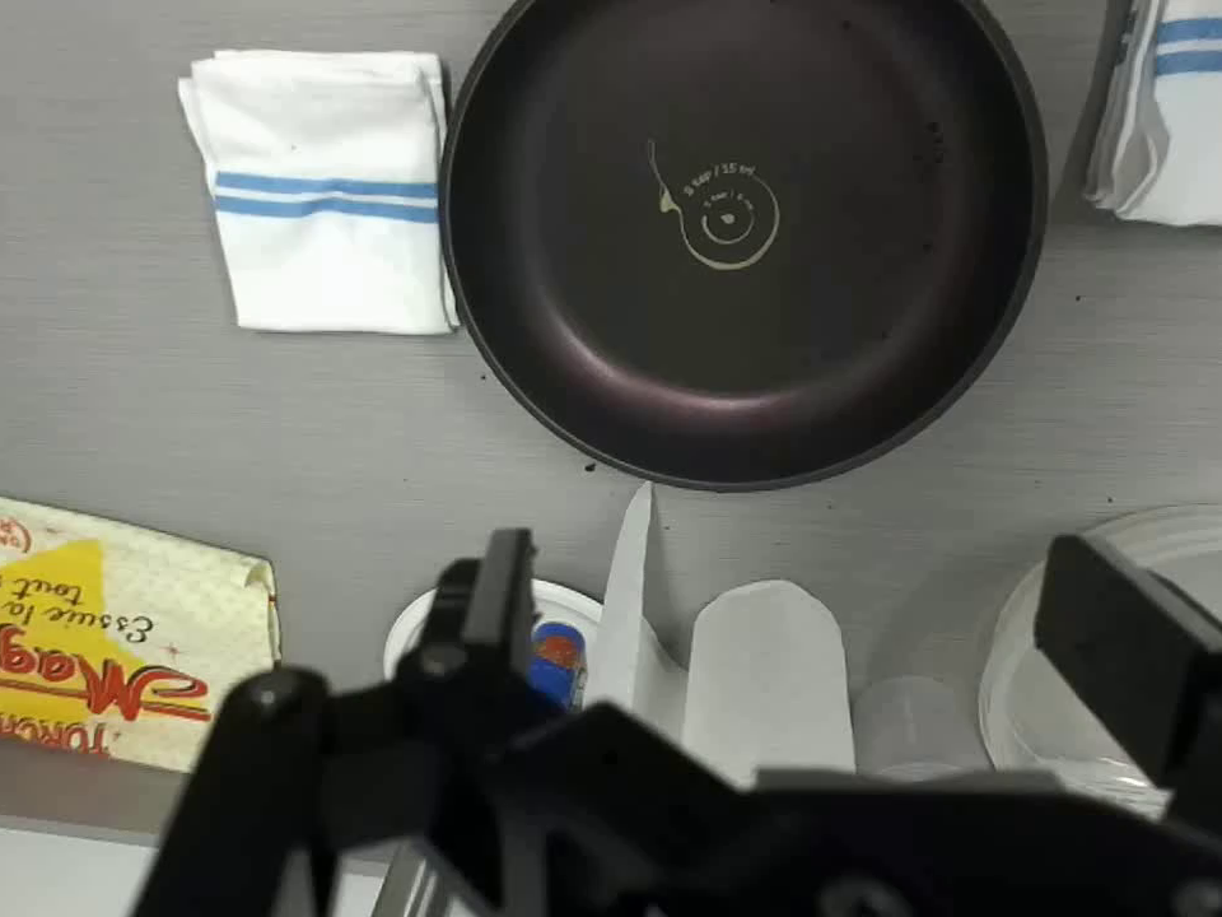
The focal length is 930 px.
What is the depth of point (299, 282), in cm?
58.9
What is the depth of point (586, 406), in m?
0.57
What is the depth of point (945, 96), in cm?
47.6
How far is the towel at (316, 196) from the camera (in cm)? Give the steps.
Actual size ≈ 16.2 cm
Edges: (308, 54), (324, 329)
Size in pixels = √((324 − 308)² + (329 − 54)²) = 275 px
Distance = focal length × actual size ÷ size in pixels = 930 × 16.2 ÷ 275 = 54.8 cm
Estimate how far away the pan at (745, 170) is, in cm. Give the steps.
Actual size ≈ 30.8 cm
Edges: (444, 245), (1039, 245)
Size in pixels = 1039 − 444 = 595 px
Distance = focal length × actual size ÷ size in pixels = 930 × 30.8 ÷ 595 = 48.1 cm
